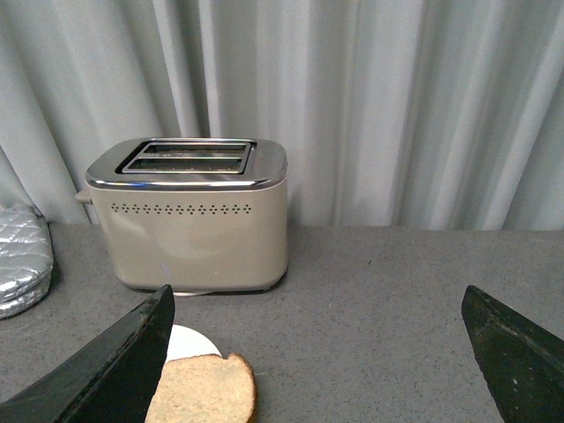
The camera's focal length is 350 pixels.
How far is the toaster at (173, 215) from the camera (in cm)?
43.9
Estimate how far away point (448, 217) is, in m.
0.651
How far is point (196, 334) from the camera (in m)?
0.416
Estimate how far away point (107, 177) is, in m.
0.412
